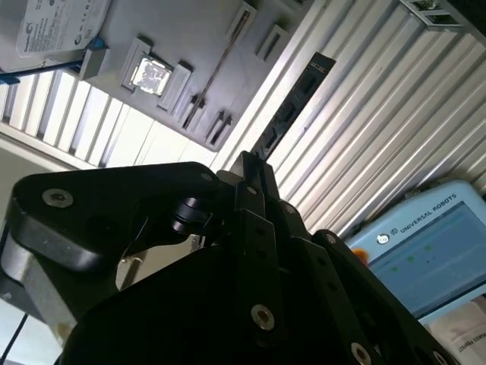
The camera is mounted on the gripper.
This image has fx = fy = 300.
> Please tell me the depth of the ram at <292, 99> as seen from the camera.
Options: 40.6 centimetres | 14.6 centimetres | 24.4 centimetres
14.6 centimetres
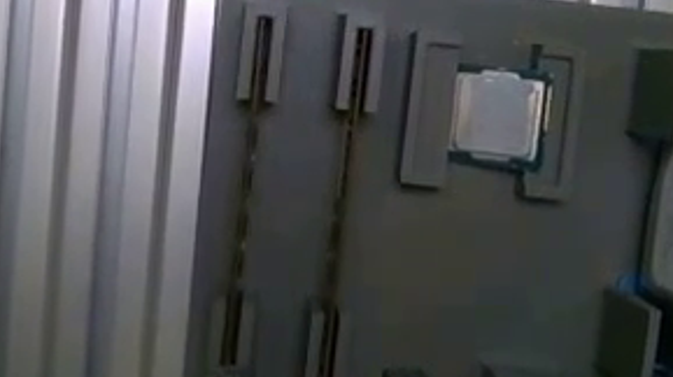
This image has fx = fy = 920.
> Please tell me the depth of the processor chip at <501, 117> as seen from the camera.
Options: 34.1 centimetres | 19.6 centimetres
34.1 centimetres
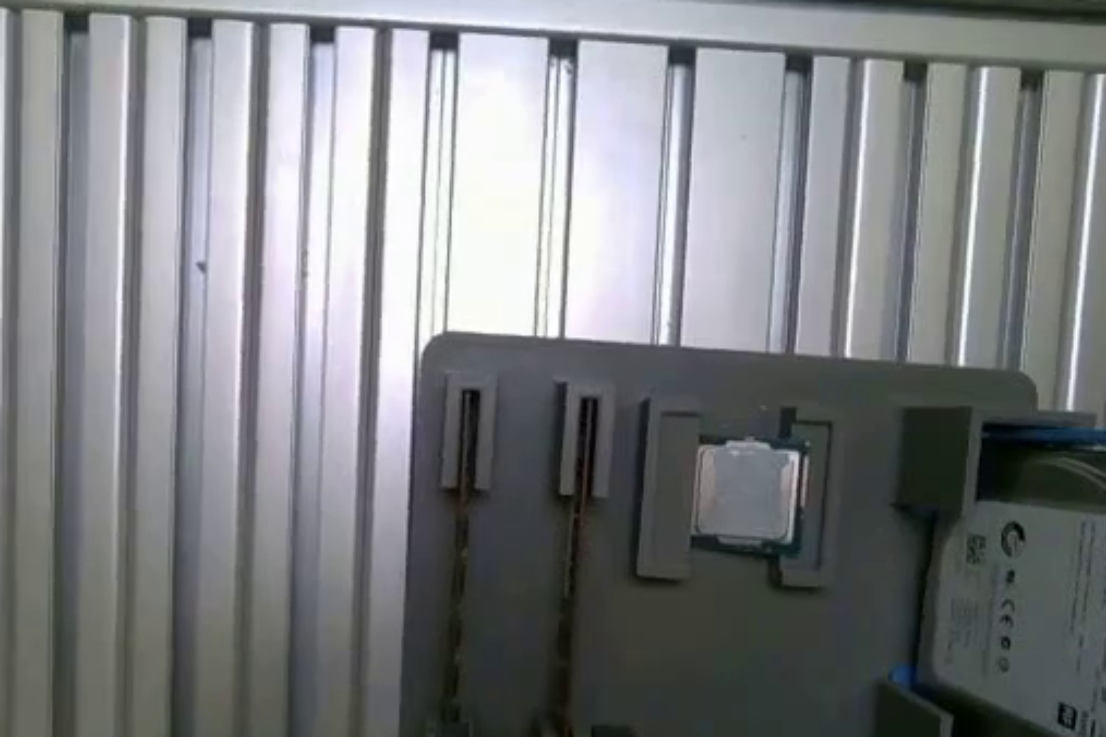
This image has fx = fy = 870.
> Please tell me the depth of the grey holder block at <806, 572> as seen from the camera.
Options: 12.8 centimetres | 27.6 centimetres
27.6 centimetres
